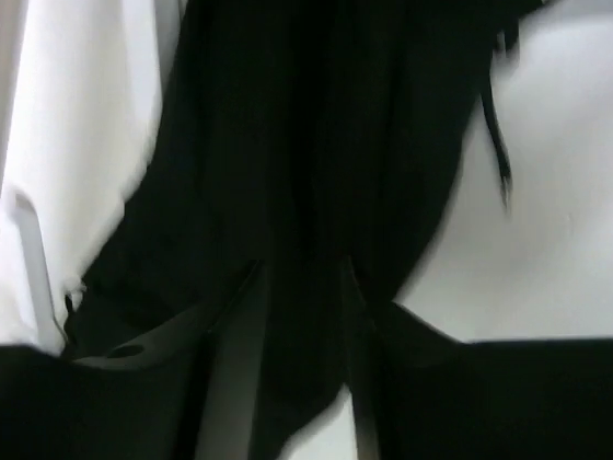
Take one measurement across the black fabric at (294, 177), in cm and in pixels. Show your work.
Actual size ≈ 19.6 cm
Edge pixels: (159, 129), (438, 228)
Apparent size = √((438 − 159)² + (228 − 129)²) = 296 px
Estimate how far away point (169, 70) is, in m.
0.278
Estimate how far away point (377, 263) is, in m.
0.264
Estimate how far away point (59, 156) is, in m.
0.384
